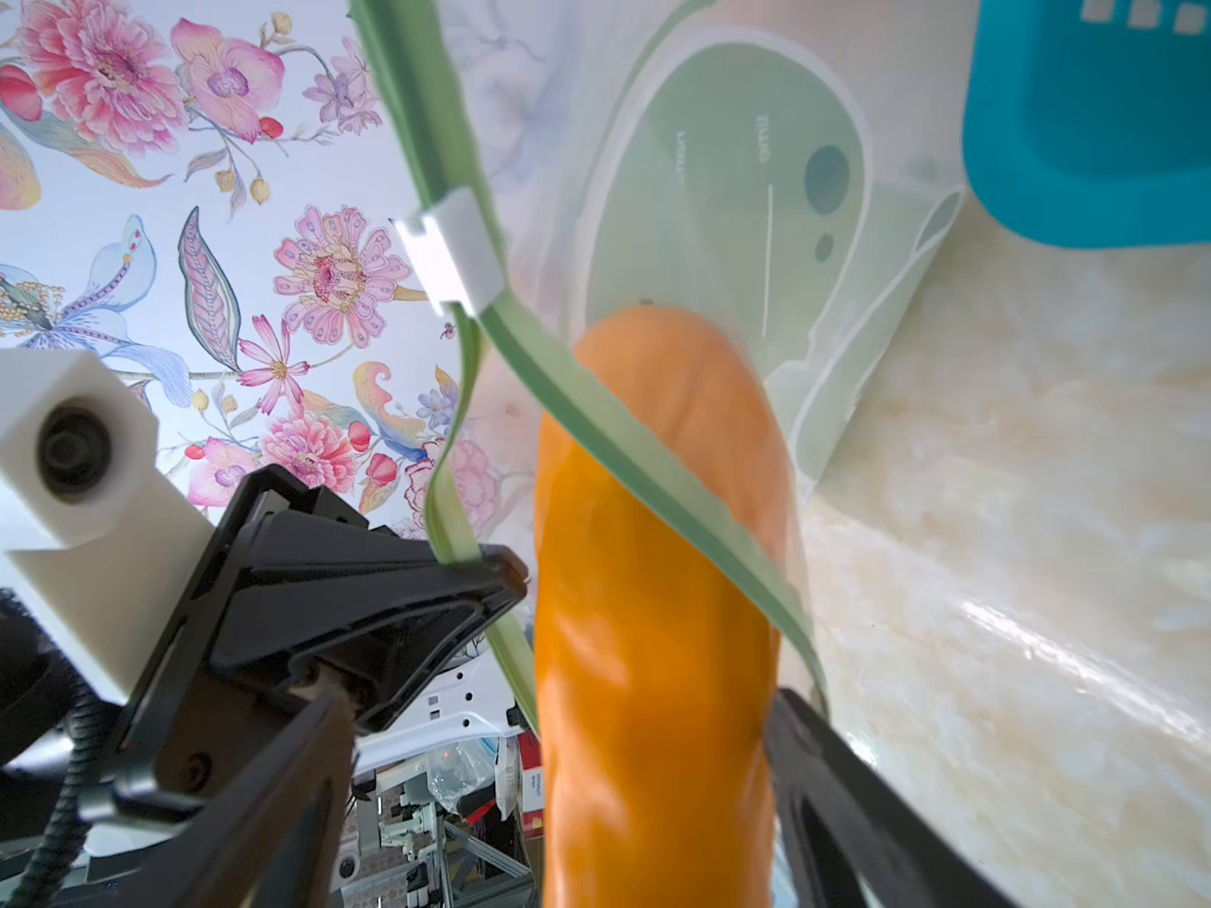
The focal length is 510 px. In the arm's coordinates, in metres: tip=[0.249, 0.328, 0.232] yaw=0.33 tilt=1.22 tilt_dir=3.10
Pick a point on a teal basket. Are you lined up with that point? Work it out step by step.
Teal basket: pixel (1075, 159)
Going straight down, the gripper lands at: (571, 724)
Error right in the image ≈ 0.010 m
Error up in the image ≈ 0.106 m
Image right, in the arm's axes = (cos(yaw), sin(yaw)) = (cos(0.33), sin(0.33)) = (0.946, 0.324)
Image up, in the arm's axes = (-sin(yaw), cos(yaw)) = (-0.324, 0.946)
Move = error right × image right + error up × image up = 0.010 × (0.946, 0.324) + 0.106 × (-0.324, 0.946) = (-0.025, 0.104) m
Goal = tip + move = (0.249, 0.328) + (-0.025, 0.104) = (0.224, 0.432) m
Distance to move = √((-0.025)² + 0.104²) = 0.107 m
Lined up (within 0.02 m)? 0.107 ≥ 0.02, so no
